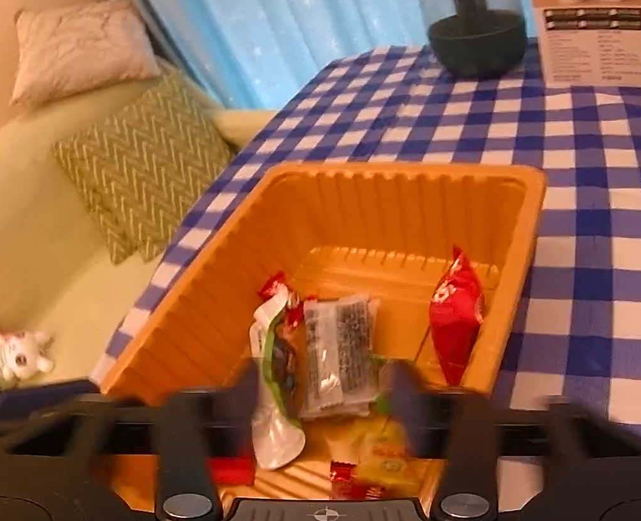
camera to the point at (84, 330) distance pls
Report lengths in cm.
Around 101.5cm.
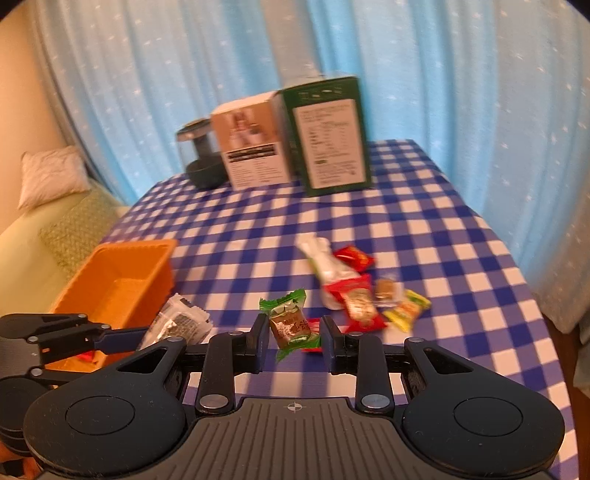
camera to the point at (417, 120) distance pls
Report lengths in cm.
Around 60.8cm.
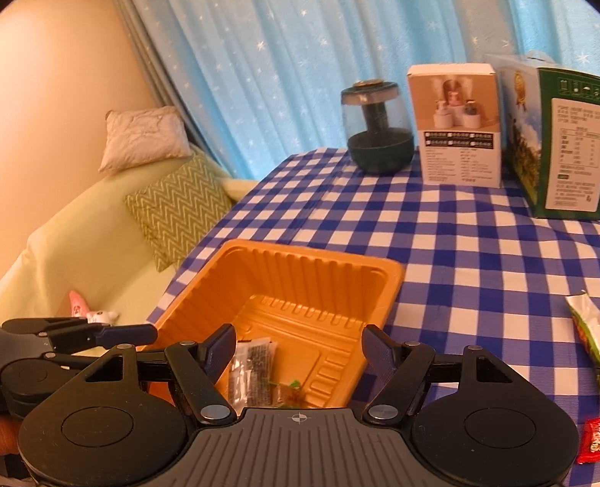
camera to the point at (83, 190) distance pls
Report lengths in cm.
Around 110.3cm.
